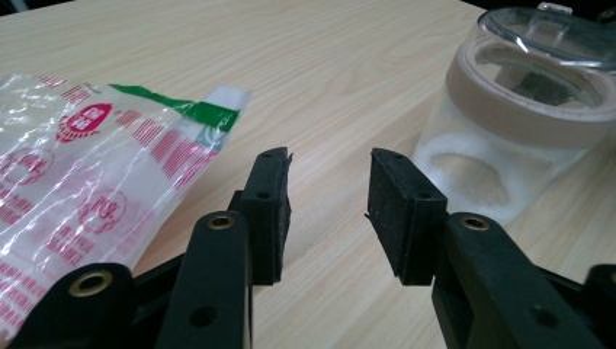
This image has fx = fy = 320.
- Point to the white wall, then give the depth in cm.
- I can't tell, because I don't see any white wall.
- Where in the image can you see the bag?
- (89, 166)
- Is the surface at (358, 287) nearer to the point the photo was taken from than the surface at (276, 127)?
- Yes.
